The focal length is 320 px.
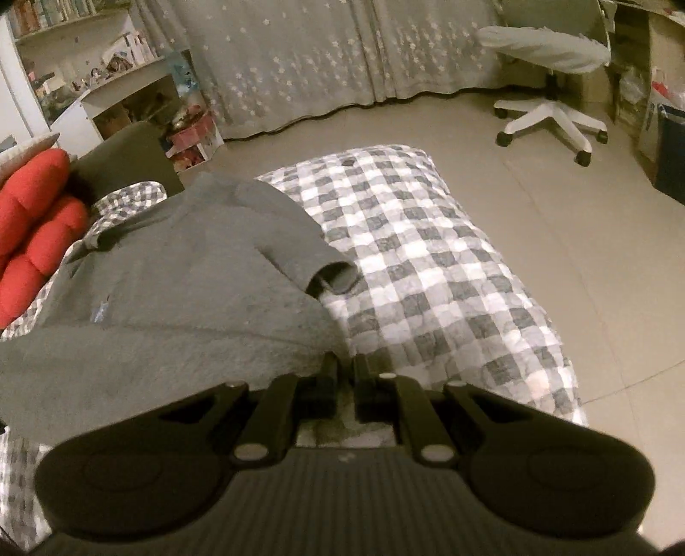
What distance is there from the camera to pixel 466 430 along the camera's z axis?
6.7cm

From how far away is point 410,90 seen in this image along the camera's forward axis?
146.9 cm

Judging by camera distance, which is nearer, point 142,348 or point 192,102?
point 142,348

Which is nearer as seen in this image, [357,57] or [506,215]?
[506,215]

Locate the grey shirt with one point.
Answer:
[180, 274]

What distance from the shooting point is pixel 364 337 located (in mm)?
188

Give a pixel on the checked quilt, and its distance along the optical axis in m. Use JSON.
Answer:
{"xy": [428, 265], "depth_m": 0.213}

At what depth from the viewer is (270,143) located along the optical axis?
5.190ft

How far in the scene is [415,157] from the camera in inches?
13.90

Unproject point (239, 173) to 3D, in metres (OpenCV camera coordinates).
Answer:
(-0.506, -0.537, 1.426)

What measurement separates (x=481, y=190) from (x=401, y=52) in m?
1.02

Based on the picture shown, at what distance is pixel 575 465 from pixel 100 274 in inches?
18.43

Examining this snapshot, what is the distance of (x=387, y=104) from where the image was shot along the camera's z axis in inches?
61.45

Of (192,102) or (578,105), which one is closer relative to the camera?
(578,105)

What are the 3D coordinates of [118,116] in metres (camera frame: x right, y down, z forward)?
(-1.171, -0.866, 1.166)

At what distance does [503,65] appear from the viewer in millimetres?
1277

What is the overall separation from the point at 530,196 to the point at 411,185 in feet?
2.43

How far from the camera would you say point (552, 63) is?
0.68 m

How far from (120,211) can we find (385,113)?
138.5 cm
